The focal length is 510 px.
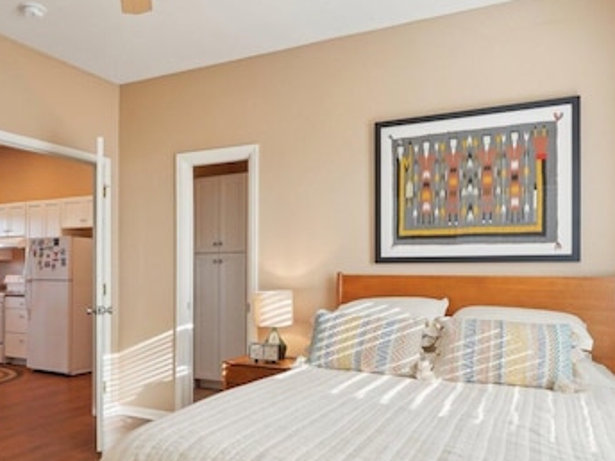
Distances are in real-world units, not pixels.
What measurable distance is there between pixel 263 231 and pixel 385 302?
1161 mm

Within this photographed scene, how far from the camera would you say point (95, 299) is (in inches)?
129

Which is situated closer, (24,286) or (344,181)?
(344,181)

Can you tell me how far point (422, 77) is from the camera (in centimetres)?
327

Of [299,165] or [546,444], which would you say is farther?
[299,165]

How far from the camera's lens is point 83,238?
19.4 feet

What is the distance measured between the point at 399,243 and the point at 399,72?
108cm

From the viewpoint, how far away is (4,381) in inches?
207

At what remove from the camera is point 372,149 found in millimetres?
3350

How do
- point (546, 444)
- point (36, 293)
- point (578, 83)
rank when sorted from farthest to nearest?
point (36, 293)
point (578, 83)
point (546, 444)

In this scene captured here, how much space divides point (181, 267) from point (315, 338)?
1685 mm

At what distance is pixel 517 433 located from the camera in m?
1.50

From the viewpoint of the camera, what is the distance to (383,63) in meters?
3.38

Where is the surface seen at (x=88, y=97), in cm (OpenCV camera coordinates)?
(-172, -103, 406)

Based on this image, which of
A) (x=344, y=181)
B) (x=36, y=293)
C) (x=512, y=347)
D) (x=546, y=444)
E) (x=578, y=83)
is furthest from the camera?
(x=36, y=293)

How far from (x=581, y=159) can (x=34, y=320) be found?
5.77 m

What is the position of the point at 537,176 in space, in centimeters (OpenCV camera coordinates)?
(126, -29, 291)

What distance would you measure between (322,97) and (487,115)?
1080mm

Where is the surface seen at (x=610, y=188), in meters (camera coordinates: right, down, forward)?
(1.59, -0.21, 2.78)

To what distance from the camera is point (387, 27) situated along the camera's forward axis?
133 inches

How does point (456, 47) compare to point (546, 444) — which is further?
point (456, 47)

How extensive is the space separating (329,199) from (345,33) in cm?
108

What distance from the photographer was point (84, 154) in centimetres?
392
